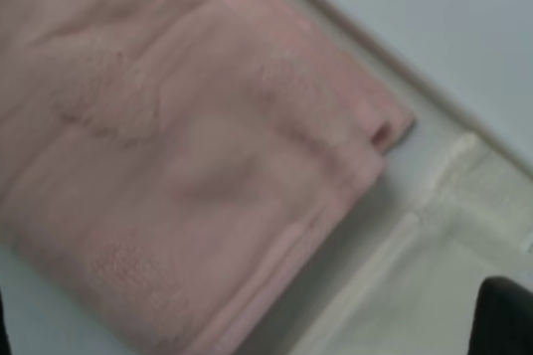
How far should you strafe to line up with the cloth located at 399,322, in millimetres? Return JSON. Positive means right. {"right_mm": 62}
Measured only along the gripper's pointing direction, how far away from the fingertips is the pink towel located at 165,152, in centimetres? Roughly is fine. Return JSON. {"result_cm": 9}
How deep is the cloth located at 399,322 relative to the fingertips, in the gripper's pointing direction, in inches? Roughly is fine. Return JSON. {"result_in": 3}
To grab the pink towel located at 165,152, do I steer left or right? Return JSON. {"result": "left"}
